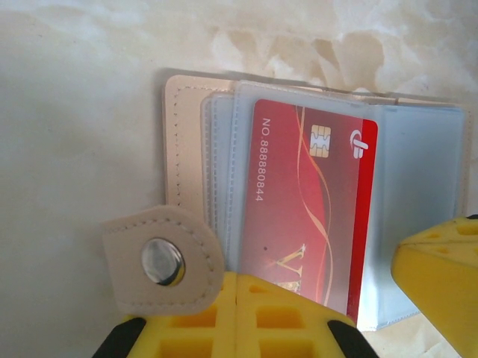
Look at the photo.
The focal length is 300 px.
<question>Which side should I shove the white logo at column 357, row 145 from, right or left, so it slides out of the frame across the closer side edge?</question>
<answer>left</answer>
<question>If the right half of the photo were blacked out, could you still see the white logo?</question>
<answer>no</answer>
